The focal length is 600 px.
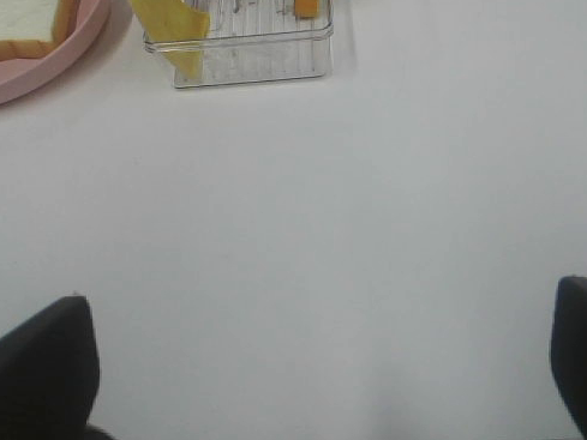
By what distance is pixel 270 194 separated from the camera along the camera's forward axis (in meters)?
0.388

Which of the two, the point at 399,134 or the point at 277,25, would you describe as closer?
the point at 399,134

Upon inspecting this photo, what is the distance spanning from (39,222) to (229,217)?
0.124m

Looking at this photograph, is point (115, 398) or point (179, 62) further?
point (179, 62)

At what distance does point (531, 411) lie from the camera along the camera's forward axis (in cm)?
30.6

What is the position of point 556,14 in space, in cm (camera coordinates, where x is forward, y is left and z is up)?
(44.6, -20.1, 15.7)

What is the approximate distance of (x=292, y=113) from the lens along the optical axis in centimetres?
42.2

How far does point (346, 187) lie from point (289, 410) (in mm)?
140

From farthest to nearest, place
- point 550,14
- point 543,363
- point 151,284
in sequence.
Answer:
1. point 550,14
2. point 151,284
3. point 543,363

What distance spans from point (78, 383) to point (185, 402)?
224 mm

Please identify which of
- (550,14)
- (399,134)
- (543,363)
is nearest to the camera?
(543,363)

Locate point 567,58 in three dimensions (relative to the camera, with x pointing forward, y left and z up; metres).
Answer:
(0.423, -0.198, 0.117)

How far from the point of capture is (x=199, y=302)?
35.5 cm

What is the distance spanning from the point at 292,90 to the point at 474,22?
15.3 cm

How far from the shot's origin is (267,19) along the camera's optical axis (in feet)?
1.564

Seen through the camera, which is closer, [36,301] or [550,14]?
[36,301]

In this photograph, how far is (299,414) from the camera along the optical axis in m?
0.318

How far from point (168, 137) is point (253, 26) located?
0.123 metres

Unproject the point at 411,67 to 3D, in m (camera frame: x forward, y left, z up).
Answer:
(0.433, -0.087, 0.112)

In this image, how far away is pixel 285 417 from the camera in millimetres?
318

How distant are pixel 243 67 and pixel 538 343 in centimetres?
26.4

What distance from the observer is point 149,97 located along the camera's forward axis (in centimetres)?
44.4

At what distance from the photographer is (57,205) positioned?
401 mm
